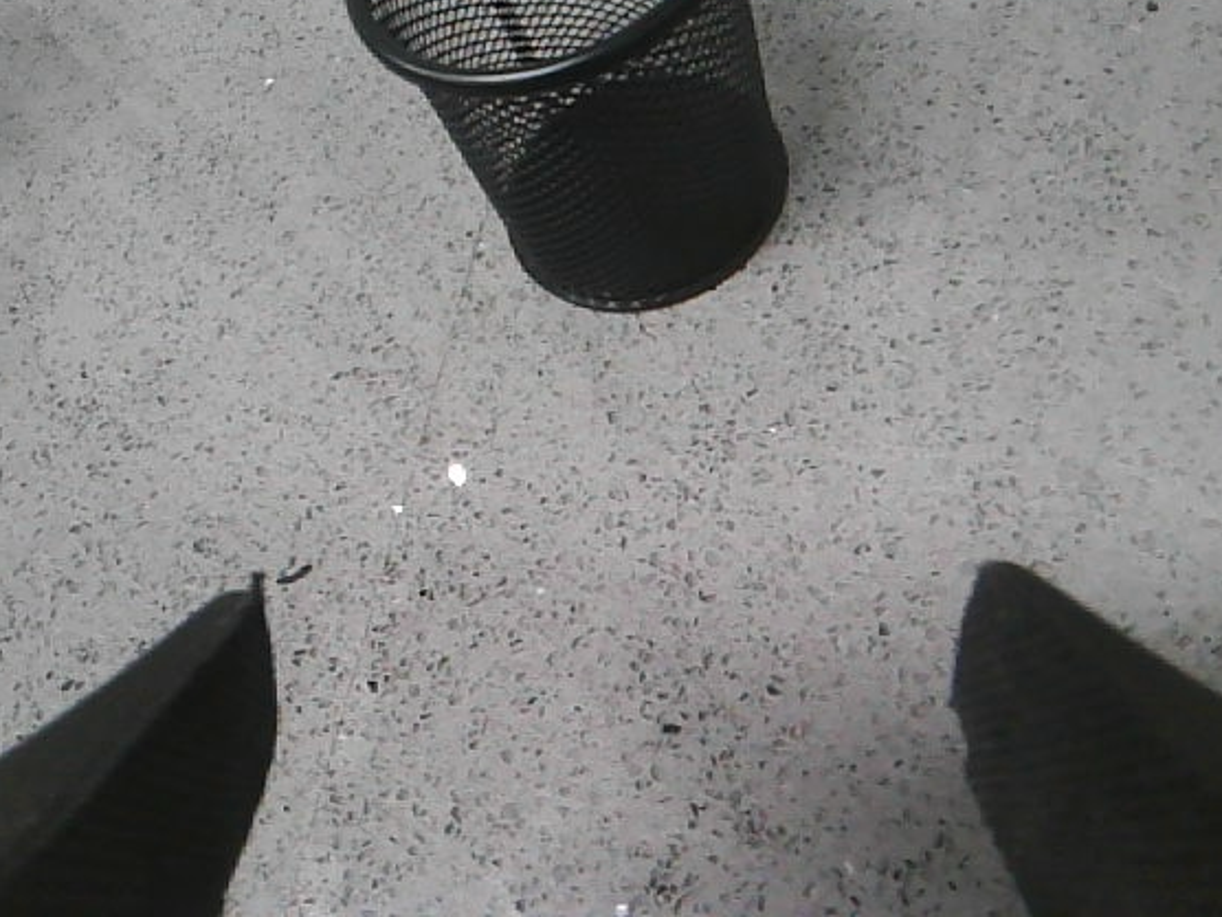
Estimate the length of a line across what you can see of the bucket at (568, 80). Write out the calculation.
True span ≈ 7.8 cm
Edges: (429, 98), (760, 54)
Span in the image = √((760 - 429)² + (98 - 54)²) = 334 px
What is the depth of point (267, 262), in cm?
33.3
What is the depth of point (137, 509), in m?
0.301
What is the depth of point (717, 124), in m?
0.246
